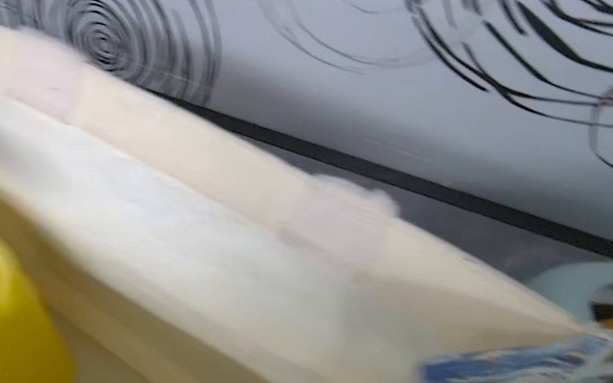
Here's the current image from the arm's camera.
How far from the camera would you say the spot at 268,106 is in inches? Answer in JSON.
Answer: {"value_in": 24}
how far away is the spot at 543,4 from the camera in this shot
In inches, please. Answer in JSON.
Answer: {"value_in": 19}
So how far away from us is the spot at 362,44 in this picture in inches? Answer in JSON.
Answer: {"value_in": 21}
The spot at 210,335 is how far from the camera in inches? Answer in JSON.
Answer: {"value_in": 11}
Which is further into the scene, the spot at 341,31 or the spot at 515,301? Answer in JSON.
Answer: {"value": "spot at 341,31"}
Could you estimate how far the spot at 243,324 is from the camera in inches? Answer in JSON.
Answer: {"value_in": 10}
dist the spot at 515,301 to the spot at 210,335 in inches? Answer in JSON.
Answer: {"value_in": 6}
